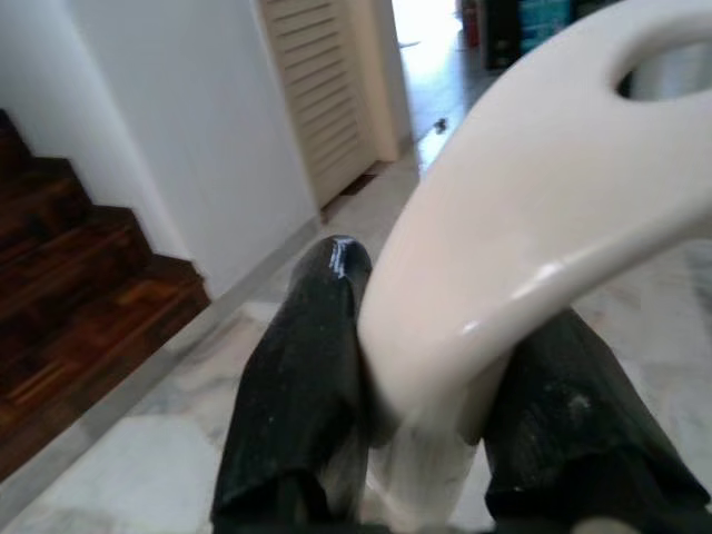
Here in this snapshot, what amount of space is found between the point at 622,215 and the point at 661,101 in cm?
1.6

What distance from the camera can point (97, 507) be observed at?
0.907 m

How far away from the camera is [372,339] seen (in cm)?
6.4

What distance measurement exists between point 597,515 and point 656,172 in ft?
0.194

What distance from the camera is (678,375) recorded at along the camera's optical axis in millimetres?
909

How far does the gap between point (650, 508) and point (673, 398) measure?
3.335 feet

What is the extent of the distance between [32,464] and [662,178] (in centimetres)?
121.6

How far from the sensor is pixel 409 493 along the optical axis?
0.275ft

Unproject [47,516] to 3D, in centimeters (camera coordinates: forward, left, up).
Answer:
(91.5, 62.7, -51.9)

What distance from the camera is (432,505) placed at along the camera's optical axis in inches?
3.56

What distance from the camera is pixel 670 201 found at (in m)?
0.062

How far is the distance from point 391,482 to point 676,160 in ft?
0.220

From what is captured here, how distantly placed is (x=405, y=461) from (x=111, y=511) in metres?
1.067

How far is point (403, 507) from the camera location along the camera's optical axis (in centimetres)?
8.8

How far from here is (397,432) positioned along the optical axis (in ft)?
0.221

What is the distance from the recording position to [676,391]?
889 mm

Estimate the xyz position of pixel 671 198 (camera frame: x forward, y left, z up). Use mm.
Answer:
(62, -43, 9)

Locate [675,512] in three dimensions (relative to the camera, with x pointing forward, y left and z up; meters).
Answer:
(0.074, -0.053, -0.041)
